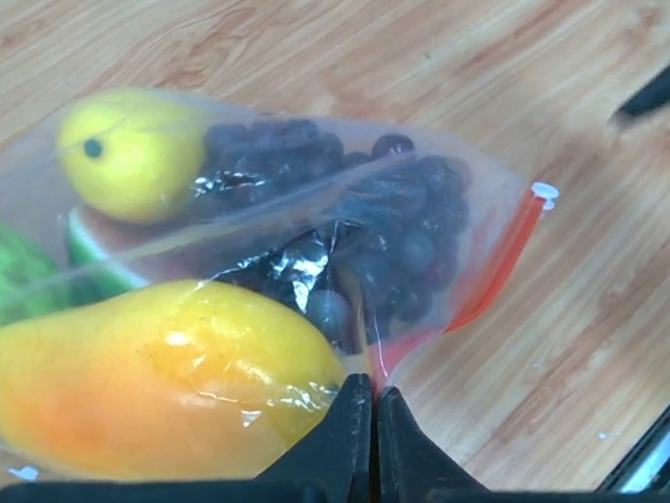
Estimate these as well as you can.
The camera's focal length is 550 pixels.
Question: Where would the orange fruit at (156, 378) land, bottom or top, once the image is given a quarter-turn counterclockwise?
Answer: Bottom.

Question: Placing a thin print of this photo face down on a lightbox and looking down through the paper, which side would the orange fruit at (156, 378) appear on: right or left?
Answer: Right.

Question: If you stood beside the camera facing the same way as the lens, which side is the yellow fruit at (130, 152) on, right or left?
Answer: Left.

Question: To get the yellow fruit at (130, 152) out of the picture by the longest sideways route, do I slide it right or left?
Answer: Right.

